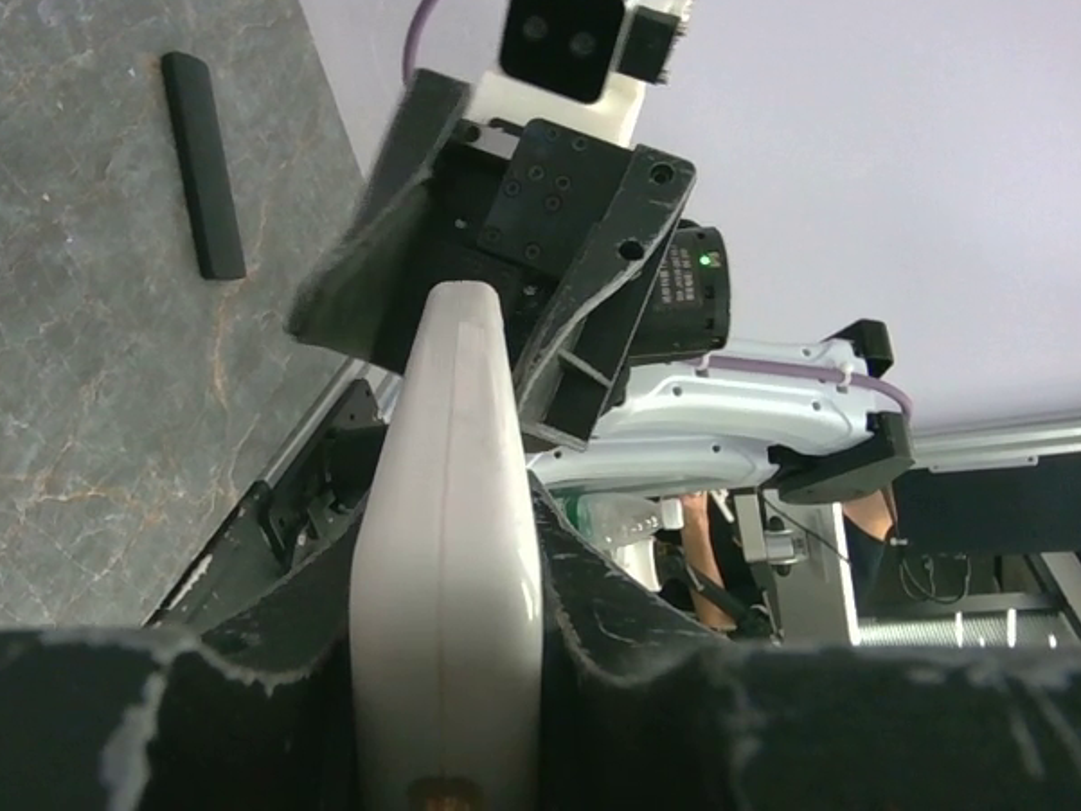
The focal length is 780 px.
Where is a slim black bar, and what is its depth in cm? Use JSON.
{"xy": [187, 78], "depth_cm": 51.4}
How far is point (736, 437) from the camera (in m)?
0.521
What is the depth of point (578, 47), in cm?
26.9
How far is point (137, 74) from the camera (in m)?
0.482
